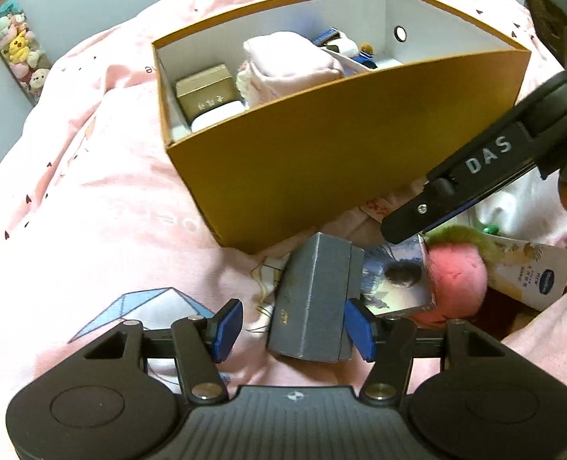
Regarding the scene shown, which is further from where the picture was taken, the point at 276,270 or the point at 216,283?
the point at 276,270

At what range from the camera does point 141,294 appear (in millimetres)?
157

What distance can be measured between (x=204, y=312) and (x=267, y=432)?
0.130m

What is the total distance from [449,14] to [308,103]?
24.5 centimetres

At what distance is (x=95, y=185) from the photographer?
212 mm

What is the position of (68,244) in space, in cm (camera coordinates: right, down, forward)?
(-15.5, 1.0, 17.0)

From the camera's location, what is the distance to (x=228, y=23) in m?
0.259

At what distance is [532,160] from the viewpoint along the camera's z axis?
0.084 m

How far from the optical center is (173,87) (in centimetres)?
28.7

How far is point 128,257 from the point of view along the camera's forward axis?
17.2 centimetres

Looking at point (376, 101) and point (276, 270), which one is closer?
point (376, 101)

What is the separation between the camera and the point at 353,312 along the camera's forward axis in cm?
12.5

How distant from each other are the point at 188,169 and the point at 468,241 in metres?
0.224

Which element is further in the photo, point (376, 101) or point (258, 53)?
point (258, 53)

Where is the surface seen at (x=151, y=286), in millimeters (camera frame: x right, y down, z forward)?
(-80, 34, 163)

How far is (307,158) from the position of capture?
0.569 ft

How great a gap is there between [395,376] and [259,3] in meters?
0.344

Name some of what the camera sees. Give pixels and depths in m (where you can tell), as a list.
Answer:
- orange box (332,161): 0.185 m
- pink bed (76,216): 0.188 m
- grey case (312,303)
